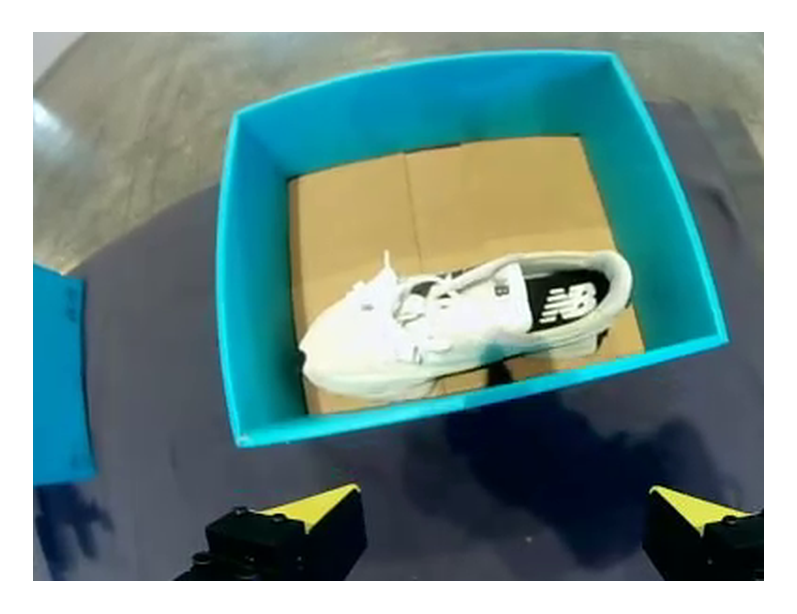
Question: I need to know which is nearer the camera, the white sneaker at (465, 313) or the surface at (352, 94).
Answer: The white sneaker at (465, 313)

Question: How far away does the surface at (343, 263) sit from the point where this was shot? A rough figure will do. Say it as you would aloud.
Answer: Forty-two centimetres

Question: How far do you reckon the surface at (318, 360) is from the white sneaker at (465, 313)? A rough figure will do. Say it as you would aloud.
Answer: Thirteen centimetres

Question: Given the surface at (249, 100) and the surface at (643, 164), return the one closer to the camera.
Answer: The surface at (643, 164)

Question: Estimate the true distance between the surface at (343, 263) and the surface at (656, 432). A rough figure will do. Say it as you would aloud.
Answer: Thirty-eight centimetres

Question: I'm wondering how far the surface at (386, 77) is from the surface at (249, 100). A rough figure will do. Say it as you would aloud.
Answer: One hundred sixty-four centimetres

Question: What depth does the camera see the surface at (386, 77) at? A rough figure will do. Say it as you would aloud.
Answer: Thirty-two centimetres

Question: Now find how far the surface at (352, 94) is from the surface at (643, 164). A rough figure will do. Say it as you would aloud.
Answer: Twenty-eight centimetres

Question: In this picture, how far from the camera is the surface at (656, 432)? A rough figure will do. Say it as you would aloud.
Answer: Thirty-three centimetres

